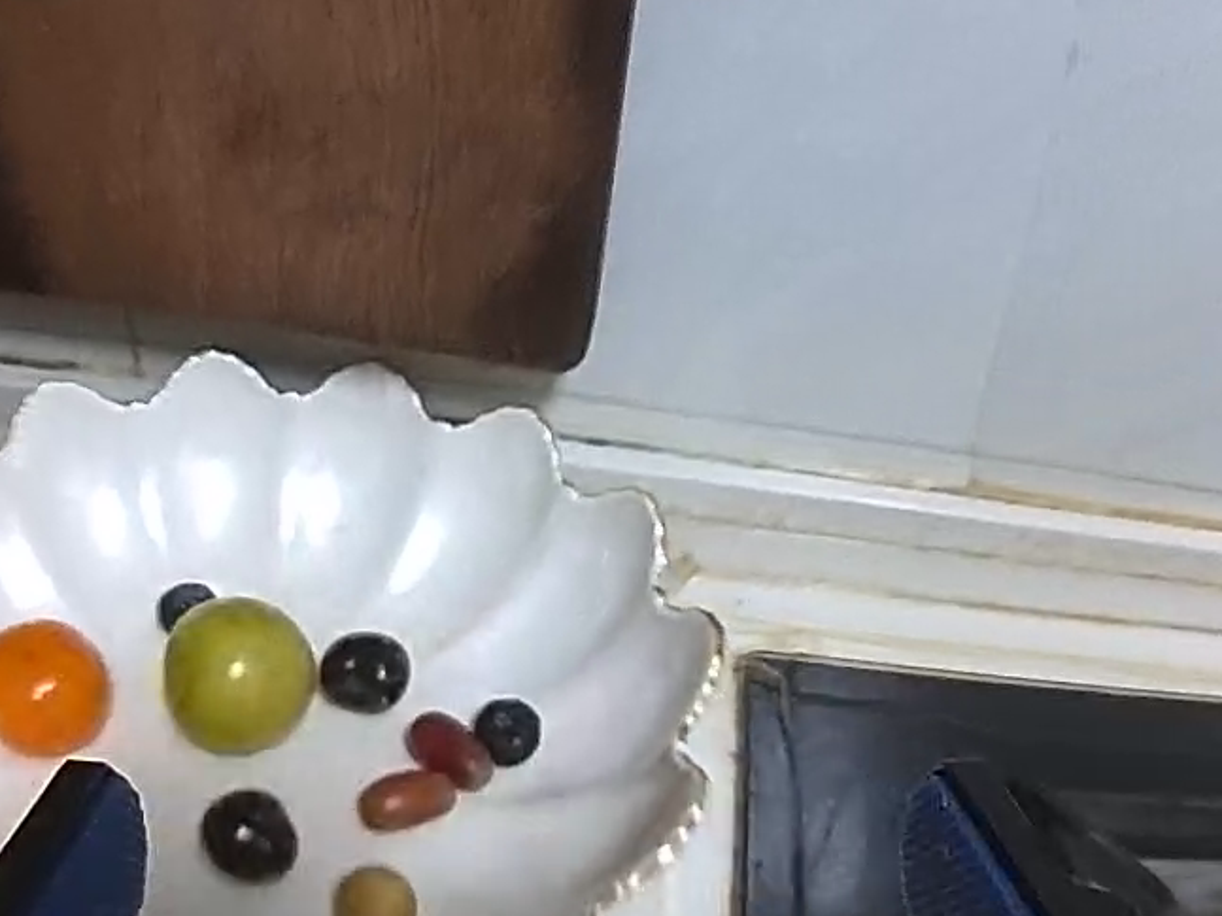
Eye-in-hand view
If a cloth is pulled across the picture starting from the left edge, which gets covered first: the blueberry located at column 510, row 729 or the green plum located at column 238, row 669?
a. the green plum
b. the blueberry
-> a. the green plum
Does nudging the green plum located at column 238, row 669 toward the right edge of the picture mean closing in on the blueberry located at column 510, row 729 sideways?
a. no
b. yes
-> b. yes
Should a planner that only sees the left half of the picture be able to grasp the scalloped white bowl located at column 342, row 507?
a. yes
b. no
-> a. yes
